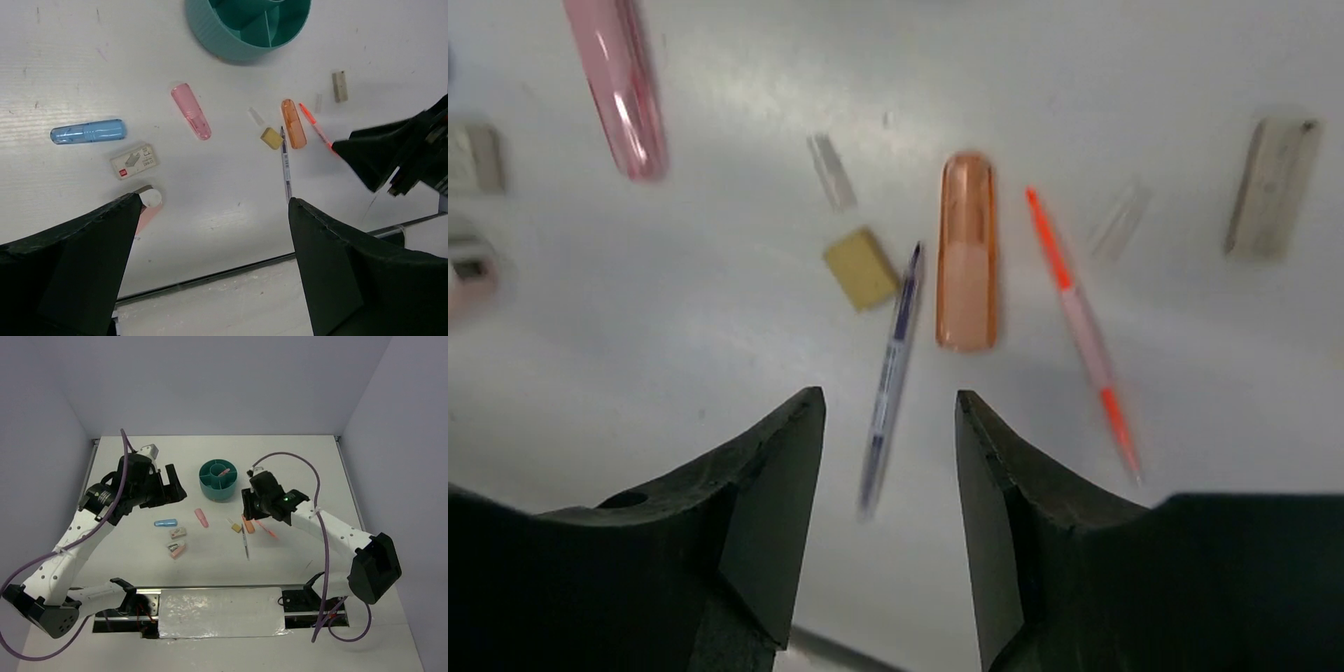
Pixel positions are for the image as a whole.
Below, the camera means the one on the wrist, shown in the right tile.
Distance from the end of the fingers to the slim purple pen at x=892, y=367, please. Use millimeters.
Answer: 115 millimetres
